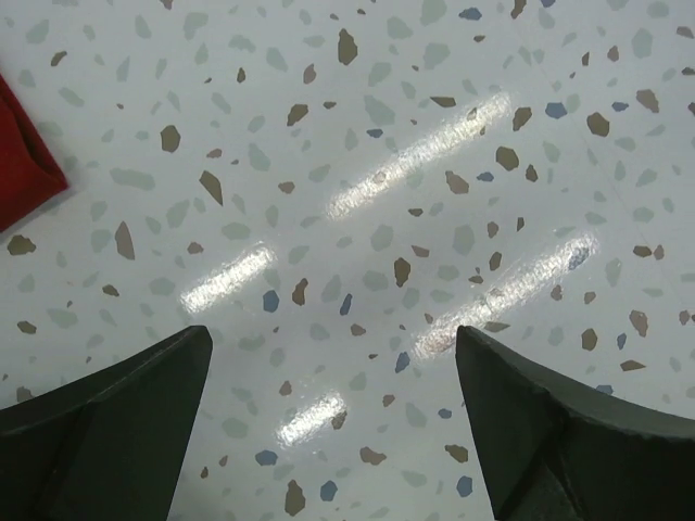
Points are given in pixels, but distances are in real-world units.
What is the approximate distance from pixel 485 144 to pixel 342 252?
0.421 feet

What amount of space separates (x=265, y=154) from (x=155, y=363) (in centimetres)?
21.9

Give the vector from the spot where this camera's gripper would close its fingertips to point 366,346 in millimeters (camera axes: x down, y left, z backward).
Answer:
(35, -17, -156)

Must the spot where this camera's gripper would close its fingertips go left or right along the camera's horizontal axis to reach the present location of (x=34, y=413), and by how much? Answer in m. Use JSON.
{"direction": "left", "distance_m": 0.049}

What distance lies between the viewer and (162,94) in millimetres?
297

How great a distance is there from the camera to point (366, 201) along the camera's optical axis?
0.30 m

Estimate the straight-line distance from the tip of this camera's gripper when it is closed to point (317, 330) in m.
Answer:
0.16

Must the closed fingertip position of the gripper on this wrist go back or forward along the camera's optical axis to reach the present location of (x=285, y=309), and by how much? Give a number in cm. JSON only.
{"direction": "forward", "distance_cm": 15.5}

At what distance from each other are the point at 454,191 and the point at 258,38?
176 mm

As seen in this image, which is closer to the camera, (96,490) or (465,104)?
(96,490)

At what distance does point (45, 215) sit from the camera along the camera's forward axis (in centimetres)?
29.7

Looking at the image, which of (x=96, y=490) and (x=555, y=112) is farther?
(x=555, y=112)

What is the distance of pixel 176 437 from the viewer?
0.12 m

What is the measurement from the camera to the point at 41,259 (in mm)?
298

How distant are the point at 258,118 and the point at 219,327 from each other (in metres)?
0.15

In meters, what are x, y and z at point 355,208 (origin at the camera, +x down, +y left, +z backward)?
(-0.039, -0.001, -0.302)

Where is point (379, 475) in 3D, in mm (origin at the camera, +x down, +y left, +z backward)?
(155, -18, -307)

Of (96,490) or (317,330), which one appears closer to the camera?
(96,490)

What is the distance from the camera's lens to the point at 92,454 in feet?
0.27

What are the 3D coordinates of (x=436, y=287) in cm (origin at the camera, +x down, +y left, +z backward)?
(1.7, -5.8, -30.4)

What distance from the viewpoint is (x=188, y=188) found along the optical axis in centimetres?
29.9

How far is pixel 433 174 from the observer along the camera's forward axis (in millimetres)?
302

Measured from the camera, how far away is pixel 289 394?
305mm

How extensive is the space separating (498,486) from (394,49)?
11.19 inches

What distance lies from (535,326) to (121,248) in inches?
11.94
